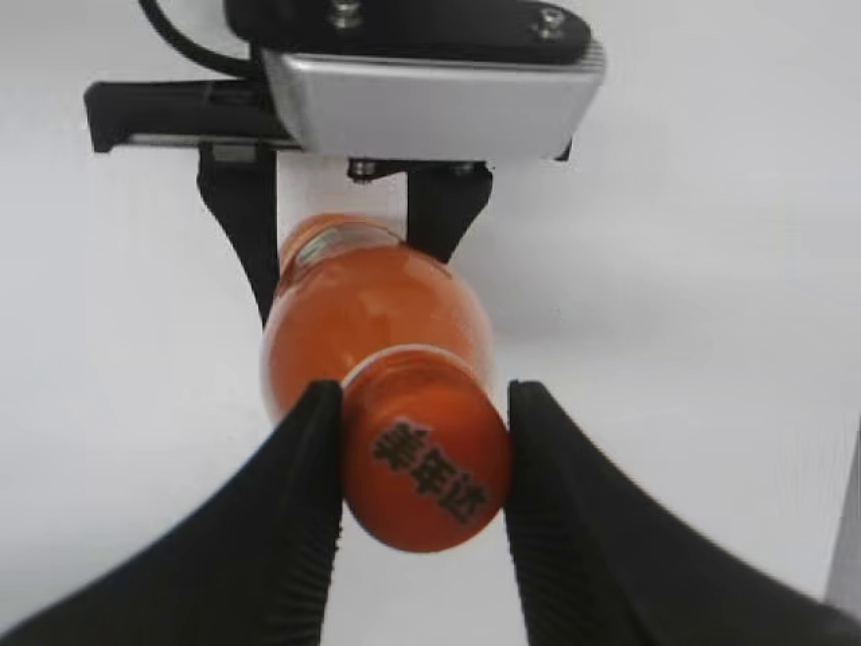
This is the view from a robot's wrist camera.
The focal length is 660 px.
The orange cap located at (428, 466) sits 1.7cm from the gripper's fingertips.
